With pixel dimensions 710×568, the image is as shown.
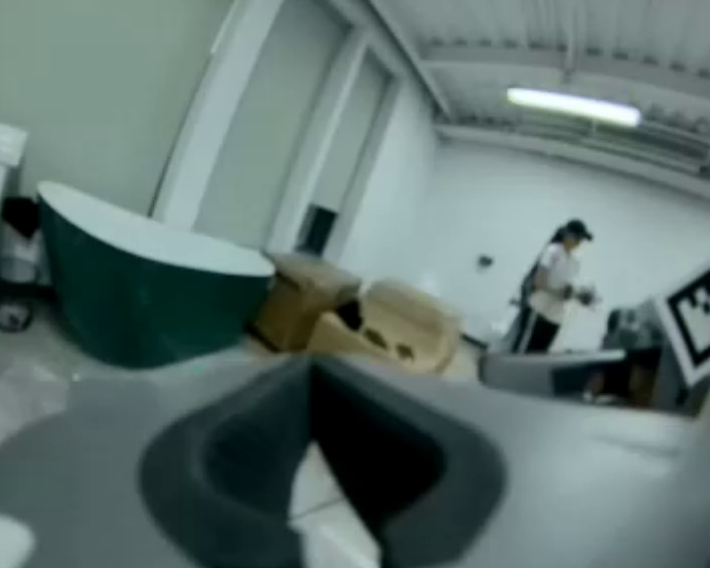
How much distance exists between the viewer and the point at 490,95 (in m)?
2.893

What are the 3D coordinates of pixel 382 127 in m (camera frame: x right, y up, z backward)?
(0.312, 1.560, -2.790)

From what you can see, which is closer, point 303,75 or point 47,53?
point 47,53

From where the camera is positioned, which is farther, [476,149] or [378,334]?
[476,149]

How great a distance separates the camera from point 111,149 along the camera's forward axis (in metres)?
1.174

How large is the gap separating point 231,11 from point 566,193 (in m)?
3.731

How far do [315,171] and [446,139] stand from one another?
2.459 m

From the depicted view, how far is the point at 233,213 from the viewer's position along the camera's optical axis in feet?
6.546

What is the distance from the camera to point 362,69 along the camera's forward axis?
2.383 meters

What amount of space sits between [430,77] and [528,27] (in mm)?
1175

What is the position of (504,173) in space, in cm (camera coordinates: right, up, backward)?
(187.8, 126.6, -342.7)

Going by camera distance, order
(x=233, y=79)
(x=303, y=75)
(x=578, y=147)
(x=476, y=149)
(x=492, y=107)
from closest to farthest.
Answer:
1. (x=233, y=79)
2. (x=303, y=75)
3. (x=578, y=147)
4. (x=492, y=107)
5. (x=476, y=149)

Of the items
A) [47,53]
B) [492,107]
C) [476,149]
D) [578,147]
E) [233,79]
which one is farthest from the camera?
[476,149]

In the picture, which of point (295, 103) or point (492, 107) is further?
point (492, 107)

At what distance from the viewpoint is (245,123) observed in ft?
5.662

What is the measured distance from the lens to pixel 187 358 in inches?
54.78

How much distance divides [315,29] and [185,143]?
1417mm

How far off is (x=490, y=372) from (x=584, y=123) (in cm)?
379.2

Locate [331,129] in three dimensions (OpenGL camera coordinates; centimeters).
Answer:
(-16.1, 121.0, -216.5)

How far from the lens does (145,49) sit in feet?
3.366

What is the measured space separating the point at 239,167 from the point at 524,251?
10.395 ft

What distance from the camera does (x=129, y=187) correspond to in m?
1.365

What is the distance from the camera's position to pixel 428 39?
231.3 centimetres
